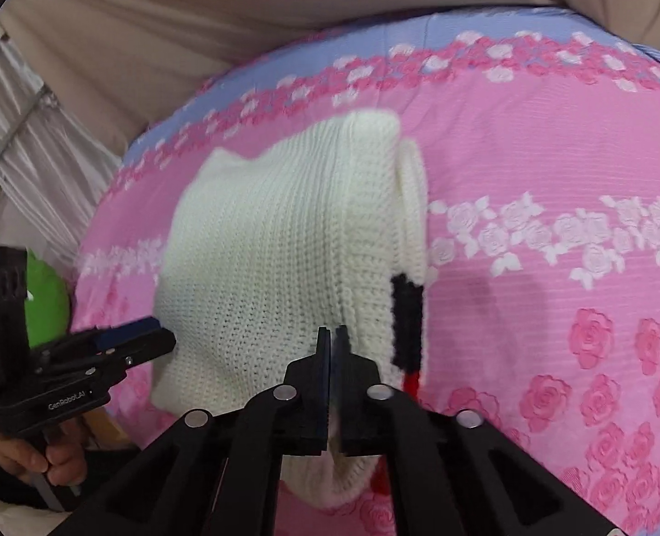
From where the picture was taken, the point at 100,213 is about 634 millimetres away.
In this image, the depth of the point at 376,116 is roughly 172 millimetres.
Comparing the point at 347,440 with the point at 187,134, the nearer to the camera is the point at 347,440.
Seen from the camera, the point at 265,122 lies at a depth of 368 millimetres.
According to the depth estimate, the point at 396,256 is 146 millimetres from the camera.
